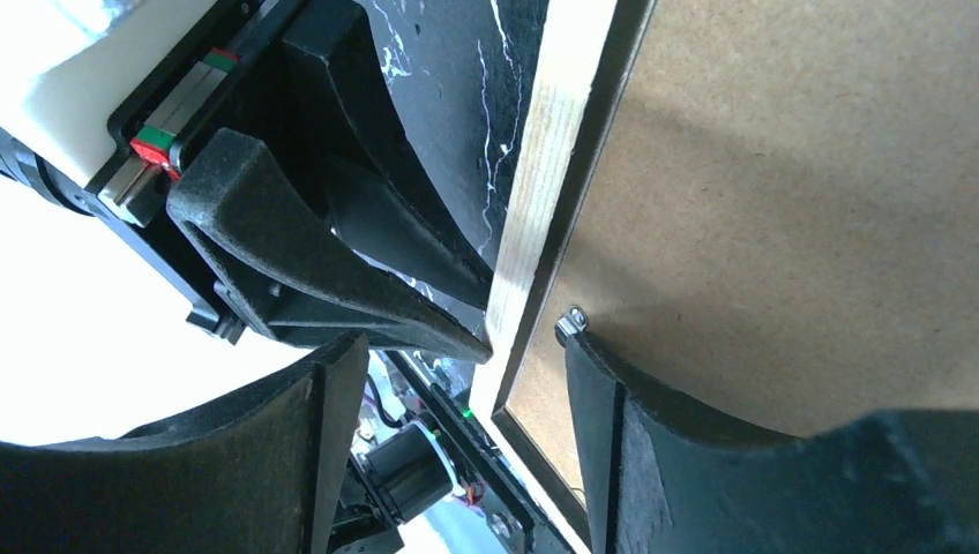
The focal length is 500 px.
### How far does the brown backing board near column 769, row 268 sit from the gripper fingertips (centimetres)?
~8.5 centimetres

